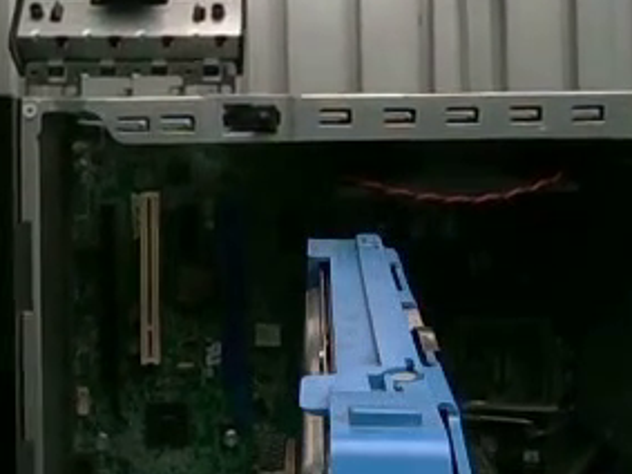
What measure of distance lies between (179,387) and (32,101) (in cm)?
20.8

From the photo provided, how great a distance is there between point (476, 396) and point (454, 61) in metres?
0.176

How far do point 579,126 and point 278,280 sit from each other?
7.96 inches

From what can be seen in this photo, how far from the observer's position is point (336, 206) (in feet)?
1.510

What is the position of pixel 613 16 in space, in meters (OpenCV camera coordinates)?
(0.163, -0.121, 0.475)

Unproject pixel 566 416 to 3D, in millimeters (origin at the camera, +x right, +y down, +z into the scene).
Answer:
(125, 89, 457)

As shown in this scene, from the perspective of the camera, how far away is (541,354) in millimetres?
458

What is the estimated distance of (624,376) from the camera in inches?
15.43

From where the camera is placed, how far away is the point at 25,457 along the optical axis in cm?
31.0

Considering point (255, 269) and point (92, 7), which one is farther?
point (255, 269)

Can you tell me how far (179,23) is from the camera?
1.096ft

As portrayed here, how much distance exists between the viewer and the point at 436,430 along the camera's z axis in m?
0.125

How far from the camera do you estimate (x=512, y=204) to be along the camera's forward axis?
46.5 cm

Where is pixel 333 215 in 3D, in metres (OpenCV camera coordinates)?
(0.009, -0.012, 0.460)

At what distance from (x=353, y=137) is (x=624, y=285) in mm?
156

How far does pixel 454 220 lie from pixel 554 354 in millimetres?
83

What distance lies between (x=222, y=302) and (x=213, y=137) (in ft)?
0.579

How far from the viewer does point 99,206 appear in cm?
45.2

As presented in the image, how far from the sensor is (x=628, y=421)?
38.9 centimetres

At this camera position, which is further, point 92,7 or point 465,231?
point 465,231
